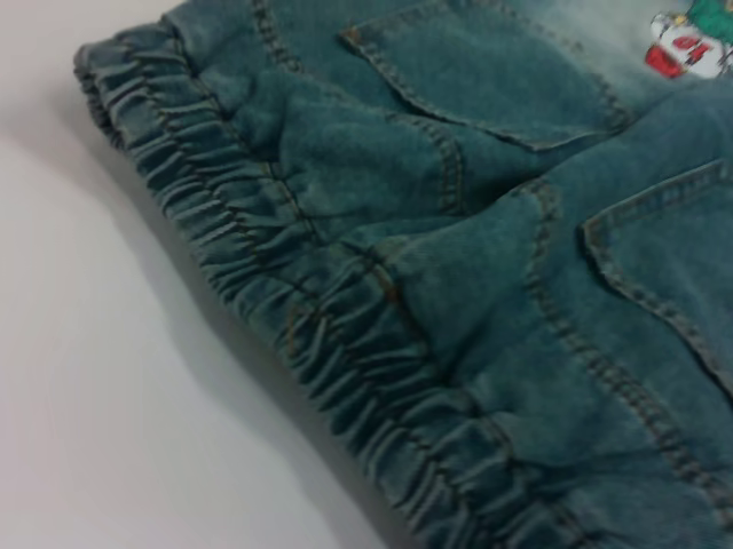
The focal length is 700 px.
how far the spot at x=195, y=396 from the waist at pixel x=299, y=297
approximately 1.7 inches
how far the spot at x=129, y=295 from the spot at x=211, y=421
approximately 1.9 inches
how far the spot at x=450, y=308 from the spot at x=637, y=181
approximately 5.1 inches
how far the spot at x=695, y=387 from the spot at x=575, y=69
approximately 7.5 inches
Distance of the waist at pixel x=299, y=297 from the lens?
approximately 8.5 inches
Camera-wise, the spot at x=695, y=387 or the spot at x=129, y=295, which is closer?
the spot at x=129, y=295
